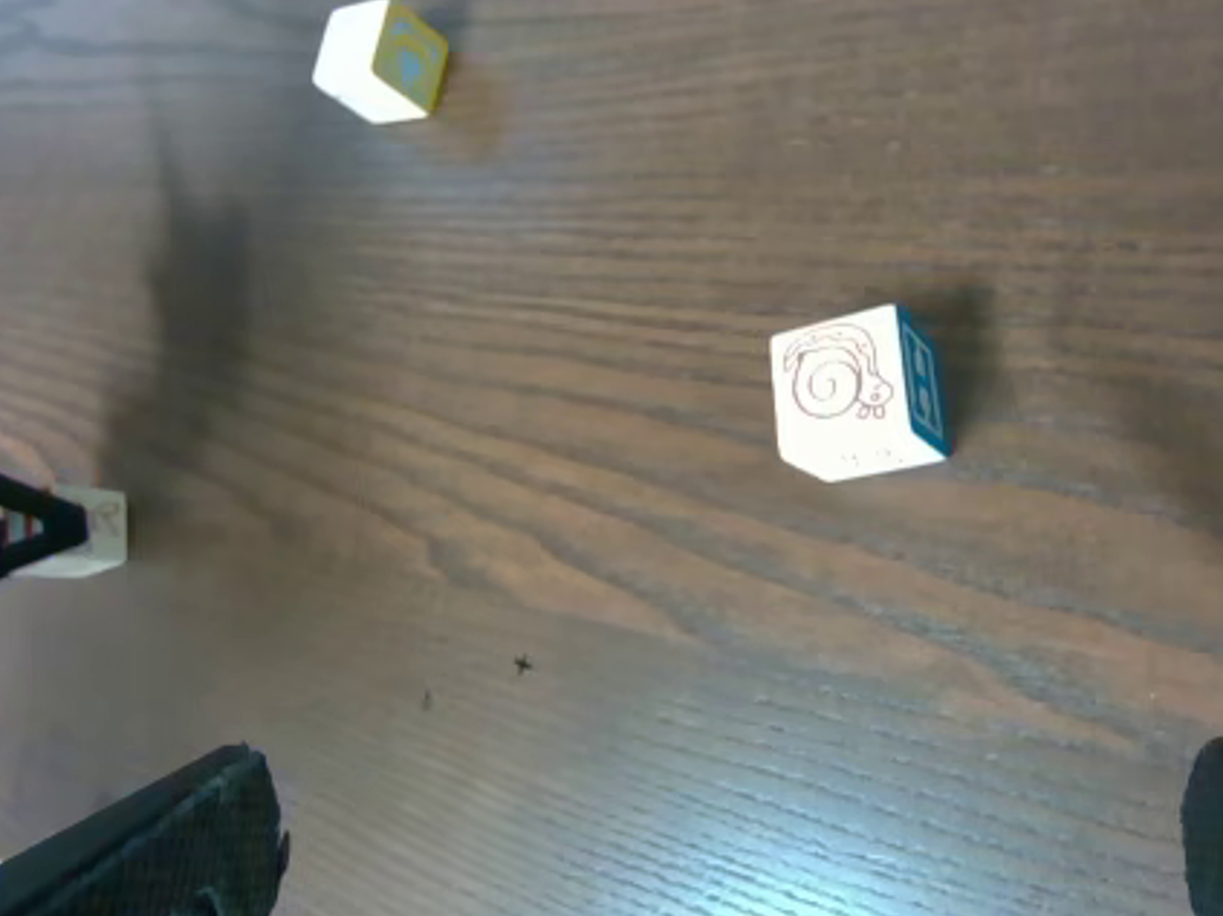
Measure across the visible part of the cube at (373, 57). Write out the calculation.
Physical size ≈ 4.2 cm
Opposite edges: (321, 43), (441, 77)
Size in pixels = √((441 - 321)² + (77 - 43)²) = 125 px
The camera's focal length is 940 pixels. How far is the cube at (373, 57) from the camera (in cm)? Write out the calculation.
Depth = focal length × physical size / size in pixels = 940 × 4.2 / 125 = 31.6 cm
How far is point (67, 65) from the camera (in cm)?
50.5
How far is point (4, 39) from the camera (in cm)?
55.6
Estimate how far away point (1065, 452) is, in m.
0.208
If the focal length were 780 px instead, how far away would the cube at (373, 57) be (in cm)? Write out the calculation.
Depth = focal length × physical size / size in pixels = 780 × 4.2 / 125 = 26.2 cm
